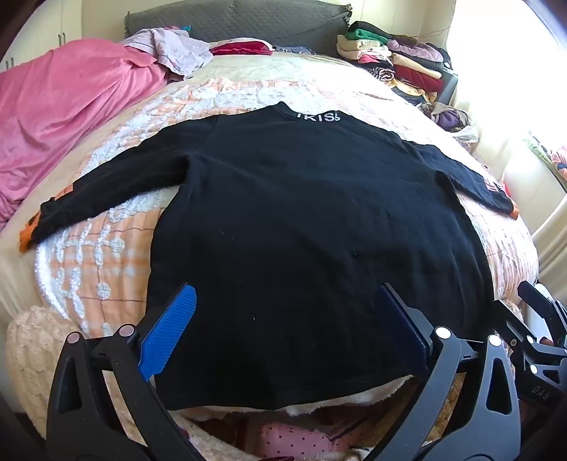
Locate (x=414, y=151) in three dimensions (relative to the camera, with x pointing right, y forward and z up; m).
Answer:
(0.256, 0.352, 0.145)

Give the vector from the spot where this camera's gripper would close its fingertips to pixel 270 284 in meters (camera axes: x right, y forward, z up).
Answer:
(-0.010, 0.043, -0.013)

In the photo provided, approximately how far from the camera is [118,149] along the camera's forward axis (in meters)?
0.293

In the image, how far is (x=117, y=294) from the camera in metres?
0.156

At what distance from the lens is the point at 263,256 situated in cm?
18.3

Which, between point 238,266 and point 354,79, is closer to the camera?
point 238,266

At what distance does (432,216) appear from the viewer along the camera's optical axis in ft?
0.800

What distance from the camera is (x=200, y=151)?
0.878ft

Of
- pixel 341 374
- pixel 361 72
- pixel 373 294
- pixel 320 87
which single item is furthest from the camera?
pixel 361 72

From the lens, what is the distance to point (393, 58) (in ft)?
3.939

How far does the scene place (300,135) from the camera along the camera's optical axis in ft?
1.080

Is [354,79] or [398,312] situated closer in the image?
[398,312]

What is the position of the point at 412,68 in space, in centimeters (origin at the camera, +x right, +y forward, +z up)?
(105.5, 119.9, 128.1)

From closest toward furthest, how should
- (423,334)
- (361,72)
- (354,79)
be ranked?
(423,334), (354,79), (361,72)

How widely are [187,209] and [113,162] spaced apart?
209 mm

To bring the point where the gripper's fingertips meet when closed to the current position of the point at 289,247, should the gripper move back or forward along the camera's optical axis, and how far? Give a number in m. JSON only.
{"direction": "forward", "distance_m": 0.060}

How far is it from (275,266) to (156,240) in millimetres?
109

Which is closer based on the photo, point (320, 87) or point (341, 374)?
point (341, 374)

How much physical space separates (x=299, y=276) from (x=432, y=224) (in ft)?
0.638

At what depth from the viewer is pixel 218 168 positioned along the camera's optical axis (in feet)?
0.806

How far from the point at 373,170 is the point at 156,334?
314 mm

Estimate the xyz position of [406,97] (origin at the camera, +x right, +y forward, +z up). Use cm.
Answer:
(102.0, 135.5, 105.8)

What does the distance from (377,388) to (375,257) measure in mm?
146

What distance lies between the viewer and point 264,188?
23.3cm

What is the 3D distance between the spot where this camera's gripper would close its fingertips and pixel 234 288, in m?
0.056

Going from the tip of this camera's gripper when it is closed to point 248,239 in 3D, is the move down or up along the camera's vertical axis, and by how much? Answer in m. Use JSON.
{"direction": "up", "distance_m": 0.023}

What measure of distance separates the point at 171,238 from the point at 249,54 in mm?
1535
